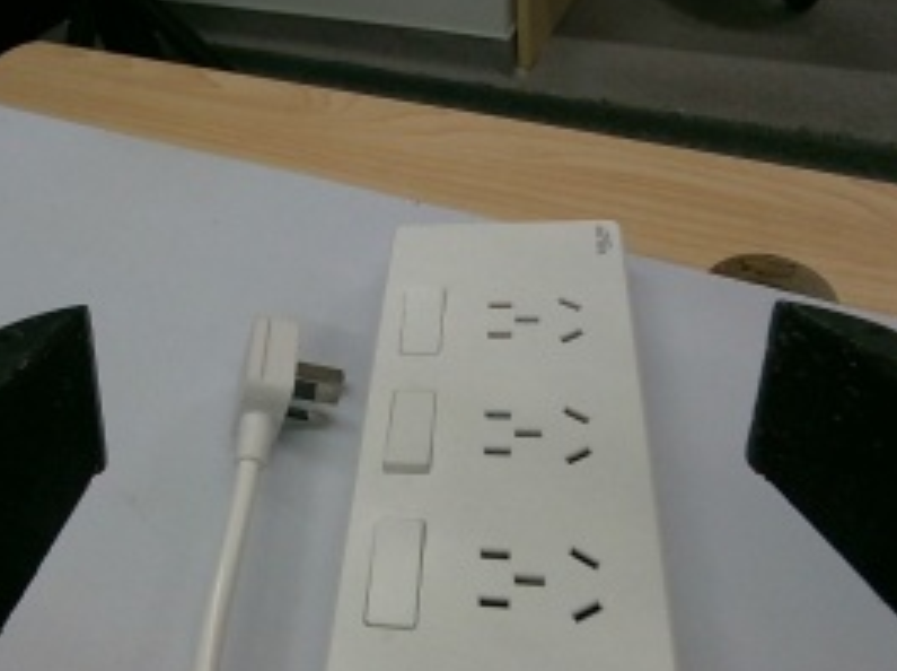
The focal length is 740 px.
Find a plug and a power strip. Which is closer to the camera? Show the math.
Plug: pixel (289, 384), depth ≈ 24.0 cm
Power strip: pixel (502, 581), depth ≈ 19.3 cm
Comparison: 19.3 < 24.0
Closer to the camera: power strip
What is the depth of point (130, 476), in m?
0.264
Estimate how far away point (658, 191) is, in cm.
34.7
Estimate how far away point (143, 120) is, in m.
0.467
